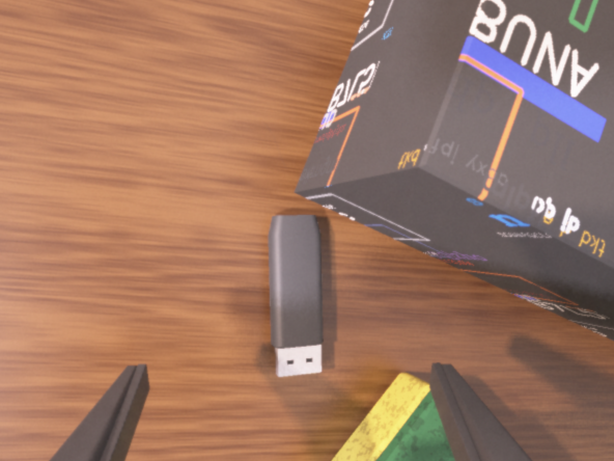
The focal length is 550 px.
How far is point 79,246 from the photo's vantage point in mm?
153

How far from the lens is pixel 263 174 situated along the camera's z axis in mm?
171

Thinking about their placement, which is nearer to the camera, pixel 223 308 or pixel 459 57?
pixel 459 57

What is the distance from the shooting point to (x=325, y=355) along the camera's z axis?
0.584ft

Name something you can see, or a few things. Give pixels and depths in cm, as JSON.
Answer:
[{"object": "plug", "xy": [296, 294], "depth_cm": 16.6}]

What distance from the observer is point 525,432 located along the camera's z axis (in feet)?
0.672

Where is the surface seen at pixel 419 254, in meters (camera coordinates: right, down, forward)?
(0.039, 0.008, 0.190)

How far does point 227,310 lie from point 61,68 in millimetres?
85

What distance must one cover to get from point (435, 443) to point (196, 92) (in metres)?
0.127

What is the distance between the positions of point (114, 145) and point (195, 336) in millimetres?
61

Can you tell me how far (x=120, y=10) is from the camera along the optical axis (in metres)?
0.157

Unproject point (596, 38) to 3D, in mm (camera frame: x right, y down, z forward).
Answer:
(60, -40, 116)

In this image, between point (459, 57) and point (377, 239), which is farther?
point (377, 239)

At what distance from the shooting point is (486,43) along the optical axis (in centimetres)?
10.7

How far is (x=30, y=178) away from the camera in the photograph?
14.9 cm

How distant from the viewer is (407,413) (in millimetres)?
167

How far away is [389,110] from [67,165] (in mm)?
90
